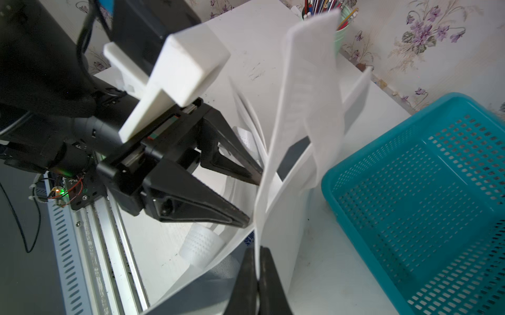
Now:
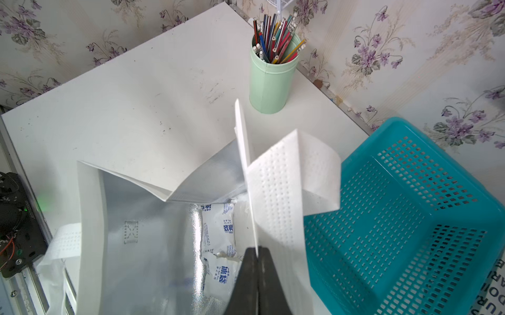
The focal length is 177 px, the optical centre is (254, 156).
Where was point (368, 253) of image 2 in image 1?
[410, 236]
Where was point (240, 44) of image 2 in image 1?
[283, 28]
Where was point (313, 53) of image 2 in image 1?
[358, 35]
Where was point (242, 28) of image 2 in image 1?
[285, 14]
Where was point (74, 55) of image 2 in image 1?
hidden
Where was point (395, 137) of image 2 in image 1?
[451, 116]
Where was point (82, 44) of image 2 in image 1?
hidden
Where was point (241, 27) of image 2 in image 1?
[284, 14]
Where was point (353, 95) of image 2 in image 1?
[399, 78]
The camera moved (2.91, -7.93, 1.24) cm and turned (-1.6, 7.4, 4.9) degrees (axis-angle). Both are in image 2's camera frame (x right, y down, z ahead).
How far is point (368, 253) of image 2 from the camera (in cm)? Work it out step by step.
Match in image 1: (410, 236)
Lens distortion: small, but non-square pixels can throw off triangulation
Estimated depth ≈ 37.5 cm
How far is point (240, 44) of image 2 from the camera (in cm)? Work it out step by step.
Match in image 1: (283, 28)
Lens distortion: small, but non-square pixels can throw off triangulation
Estimated depth ≈ 56.1 cm
